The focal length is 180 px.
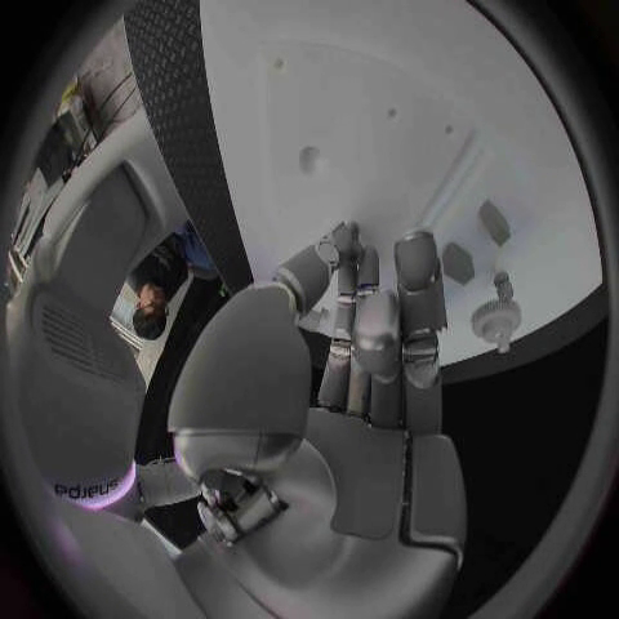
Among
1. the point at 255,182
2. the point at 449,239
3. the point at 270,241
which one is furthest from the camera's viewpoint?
the point at 270,241

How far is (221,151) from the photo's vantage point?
11.3 centimetres

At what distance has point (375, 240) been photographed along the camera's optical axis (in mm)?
136

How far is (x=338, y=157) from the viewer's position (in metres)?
0.095

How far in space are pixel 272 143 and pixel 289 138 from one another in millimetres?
14

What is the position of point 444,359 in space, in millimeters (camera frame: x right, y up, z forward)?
(242, -71, 262)

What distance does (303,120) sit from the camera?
0.268 ft

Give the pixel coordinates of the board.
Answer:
(387, 78)

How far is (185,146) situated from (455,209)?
0.764 ft

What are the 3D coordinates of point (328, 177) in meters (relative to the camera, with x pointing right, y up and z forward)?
(0.012, 0.074, 0.109)

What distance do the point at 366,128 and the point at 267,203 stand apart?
0.101m

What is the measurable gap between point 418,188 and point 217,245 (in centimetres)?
27.2

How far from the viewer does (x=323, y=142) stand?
9.0 cm

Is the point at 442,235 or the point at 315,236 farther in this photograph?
the point at 315,236

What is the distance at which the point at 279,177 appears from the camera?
0.121 metres

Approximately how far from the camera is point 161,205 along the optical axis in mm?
213

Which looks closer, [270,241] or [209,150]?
[209,150]

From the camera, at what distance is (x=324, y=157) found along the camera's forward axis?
0.098 meters
